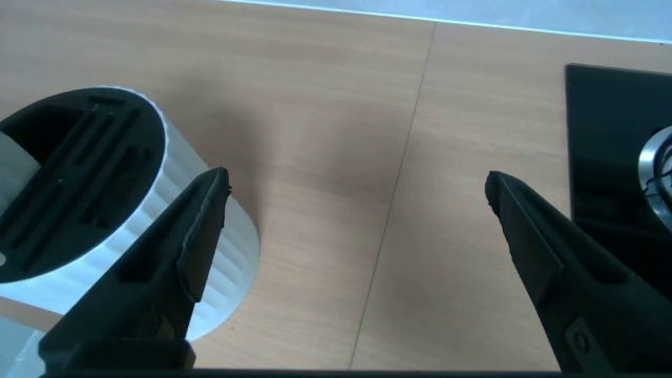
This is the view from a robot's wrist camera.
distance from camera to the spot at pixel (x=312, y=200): 42 centimeters.
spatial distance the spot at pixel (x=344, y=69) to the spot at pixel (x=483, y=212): 30 centimeters.
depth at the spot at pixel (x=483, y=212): 38 centimeters.
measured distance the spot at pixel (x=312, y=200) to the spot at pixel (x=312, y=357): 17 centimeters.
